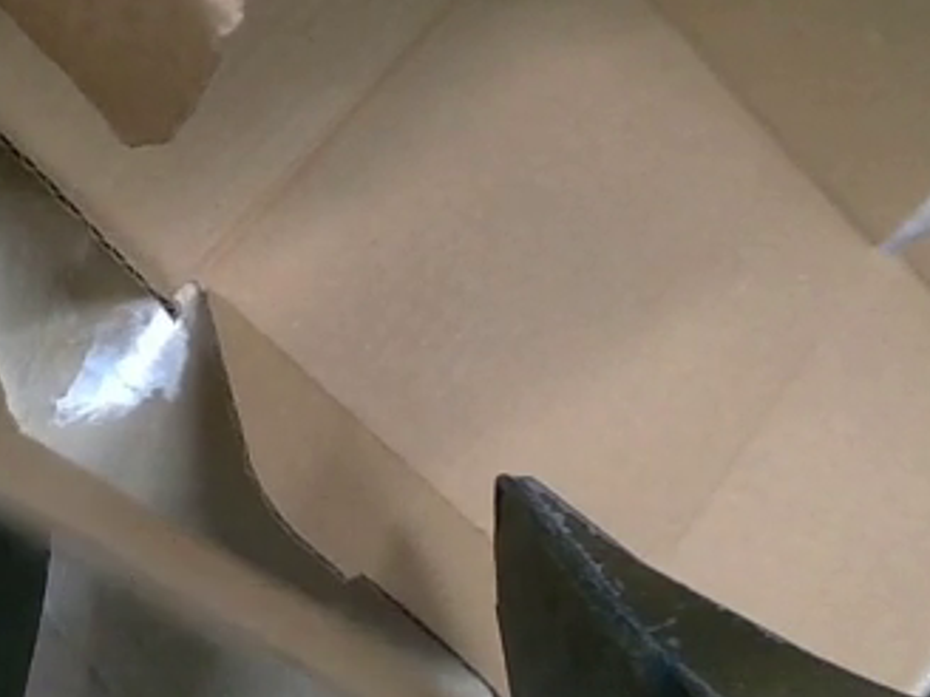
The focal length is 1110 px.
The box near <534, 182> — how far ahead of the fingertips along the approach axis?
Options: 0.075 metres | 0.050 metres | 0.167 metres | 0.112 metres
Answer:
0.075 metres
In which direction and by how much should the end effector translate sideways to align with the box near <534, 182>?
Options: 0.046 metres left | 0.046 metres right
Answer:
0.046 metres right
